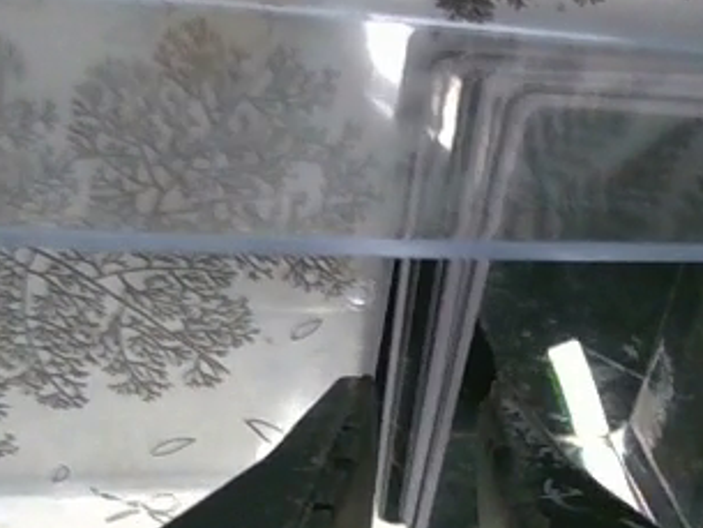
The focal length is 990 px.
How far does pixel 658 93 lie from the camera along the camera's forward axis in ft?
0.440

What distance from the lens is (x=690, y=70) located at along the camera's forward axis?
0.479 ft

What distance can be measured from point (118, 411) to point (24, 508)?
1.07 inches

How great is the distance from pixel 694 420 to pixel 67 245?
0.103 metres

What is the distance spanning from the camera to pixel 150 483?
18.1cm

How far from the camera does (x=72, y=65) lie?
0.452ft

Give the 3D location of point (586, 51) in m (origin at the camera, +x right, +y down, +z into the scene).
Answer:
(0.035, -0.031, 0.145)

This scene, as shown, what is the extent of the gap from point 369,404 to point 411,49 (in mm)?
51

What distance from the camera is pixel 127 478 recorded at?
179 millimetres

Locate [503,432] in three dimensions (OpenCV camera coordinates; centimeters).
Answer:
(1.8, 2.0, 11.5)

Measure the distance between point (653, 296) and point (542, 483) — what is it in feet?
0.203

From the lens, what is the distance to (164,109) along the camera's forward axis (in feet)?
0.470

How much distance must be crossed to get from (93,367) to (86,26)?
0.187 ft

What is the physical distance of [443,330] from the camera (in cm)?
14.8

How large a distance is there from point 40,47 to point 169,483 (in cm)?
8.2

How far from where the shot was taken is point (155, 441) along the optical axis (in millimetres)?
175

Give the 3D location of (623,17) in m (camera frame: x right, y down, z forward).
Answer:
(0.041, -0.037, 0.146)

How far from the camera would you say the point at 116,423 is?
0.172 metres
